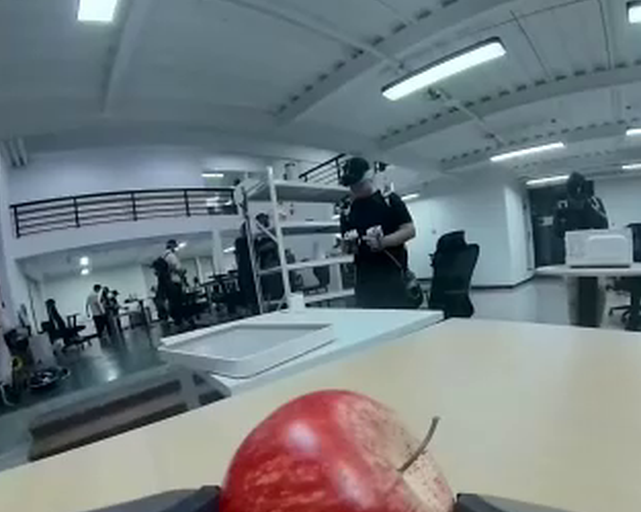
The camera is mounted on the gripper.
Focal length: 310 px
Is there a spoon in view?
no
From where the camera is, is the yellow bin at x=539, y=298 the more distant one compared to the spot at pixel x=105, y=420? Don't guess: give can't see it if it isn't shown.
can't see it
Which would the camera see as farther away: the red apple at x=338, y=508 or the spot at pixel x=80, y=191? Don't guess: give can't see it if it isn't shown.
the spot at pixel x=80, y=191
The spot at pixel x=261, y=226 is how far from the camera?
around 340 cm
